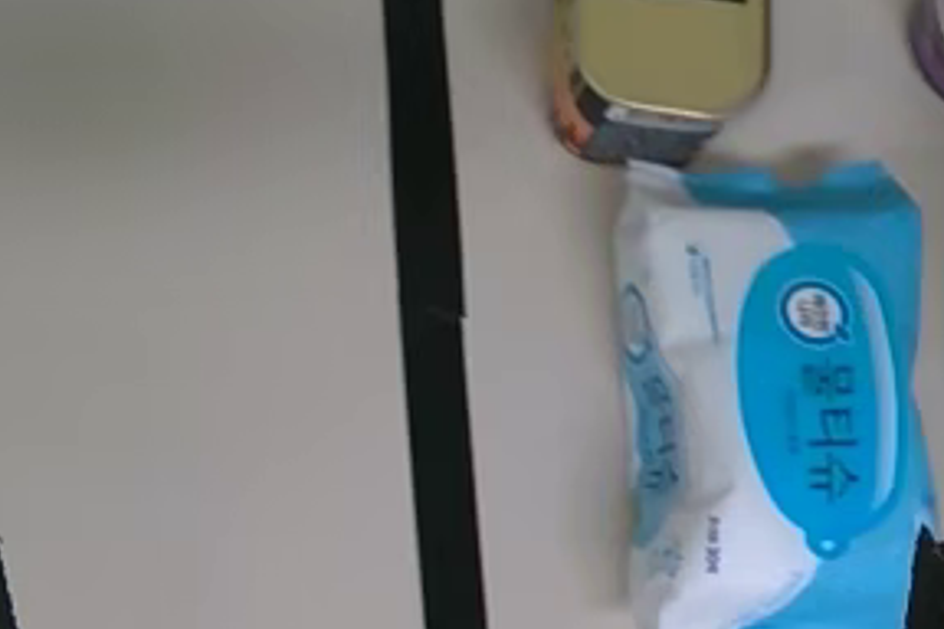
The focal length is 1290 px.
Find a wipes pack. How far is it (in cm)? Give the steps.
Location: (768, 293)
Endpoints: (630, 423), (912, 412)
Apparent size = sqrt((912 - 630)^2 + (423 - 412)^2) = 282 px
Actual size ≈ 7.8 cm
Distance from the camera = focal length * actual size / apparent size = 1290 * 7.8 / 282 = 35.7 cm
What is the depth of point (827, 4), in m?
0.42
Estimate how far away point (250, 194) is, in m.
0.37
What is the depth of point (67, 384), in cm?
35.7
